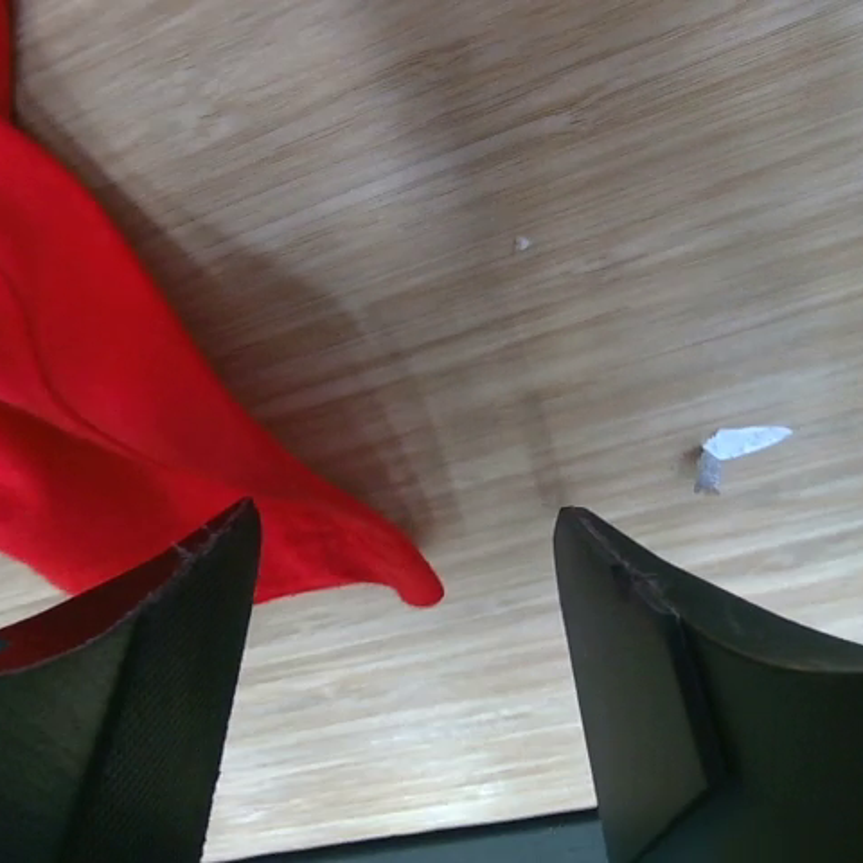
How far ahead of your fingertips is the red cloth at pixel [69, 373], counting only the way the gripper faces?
roughly 0.7 cm

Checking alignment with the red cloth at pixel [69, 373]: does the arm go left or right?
left

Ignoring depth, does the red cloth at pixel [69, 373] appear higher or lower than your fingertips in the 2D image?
higher

